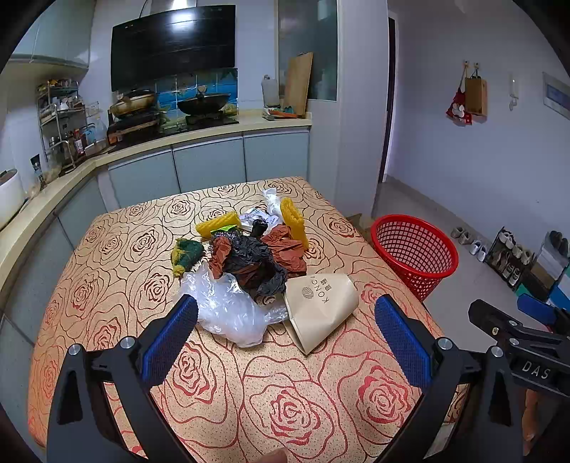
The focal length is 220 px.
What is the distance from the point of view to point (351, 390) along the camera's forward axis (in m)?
0.183

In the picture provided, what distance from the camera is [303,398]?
0.180 meters

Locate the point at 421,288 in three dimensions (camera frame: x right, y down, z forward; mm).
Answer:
(259, 98, 349)

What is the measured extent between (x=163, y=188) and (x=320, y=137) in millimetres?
861

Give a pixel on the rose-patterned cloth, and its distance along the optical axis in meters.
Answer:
(221, 384), 0.189 meters

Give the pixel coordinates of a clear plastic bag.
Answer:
[228, 306]

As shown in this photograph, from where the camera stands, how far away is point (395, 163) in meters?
2.211

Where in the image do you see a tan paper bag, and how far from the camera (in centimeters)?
[320, 306], 23.6 centimeters

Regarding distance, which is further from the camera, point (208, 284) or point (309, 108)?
point (309, 108)

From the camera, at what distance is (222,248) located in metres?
0.229

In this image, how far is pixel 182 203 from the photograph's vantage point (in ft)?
1.696

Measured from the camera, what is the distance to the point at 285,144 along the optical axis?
1.133 meters

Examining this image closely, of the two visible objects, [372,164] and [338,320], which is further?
[372,164]

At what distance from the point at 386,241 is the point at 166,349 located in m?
0.527

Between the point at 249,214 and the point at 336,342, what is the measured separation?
0.285 m

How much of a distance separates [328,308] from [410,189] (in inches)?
93.62

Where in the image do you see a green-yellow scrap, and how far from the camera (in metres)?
[185, 253], 0.330 metres

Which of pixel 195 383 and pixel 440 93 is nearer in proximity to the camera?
pixel 195 383

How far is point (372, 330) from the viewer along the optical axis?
0.797ft

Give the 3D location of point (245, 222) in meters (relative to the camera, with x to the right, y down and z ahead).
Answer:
(-0.073, -0.027, 0.410)

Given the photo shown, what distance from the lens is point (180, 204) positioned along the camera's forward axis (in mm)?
513
